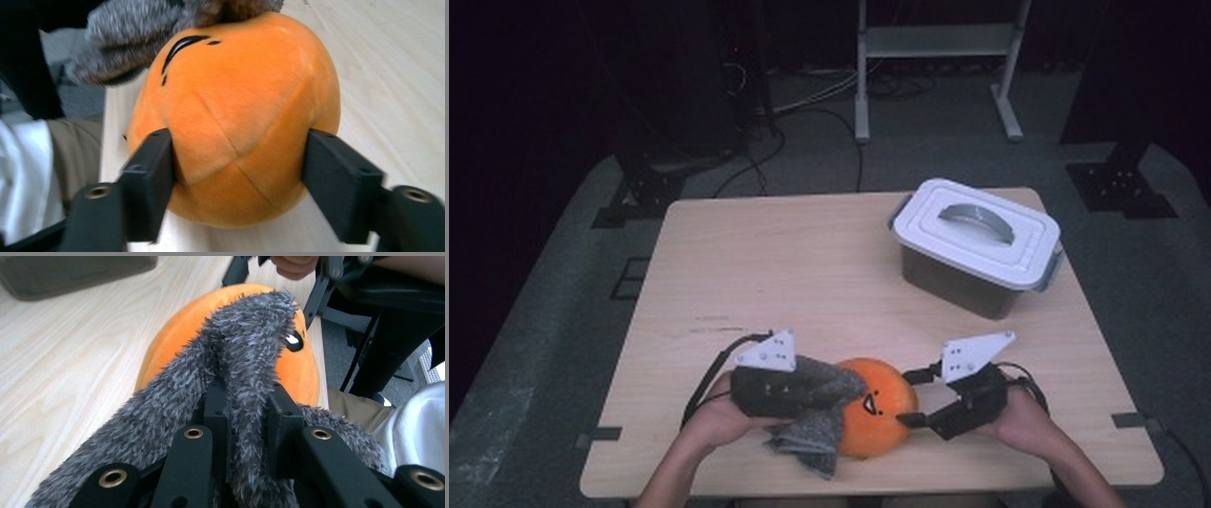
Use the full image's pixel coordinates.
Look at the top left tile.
Pixel column 84, row 135 lies at roughly 30.6 cm from the camera.
Relative to the camera, the orange ball seen at column 242, row 105 sits at a depth of 8.6 cm.
The camera sees pixel column 257, row 9 at a depth of 12.5 cm.
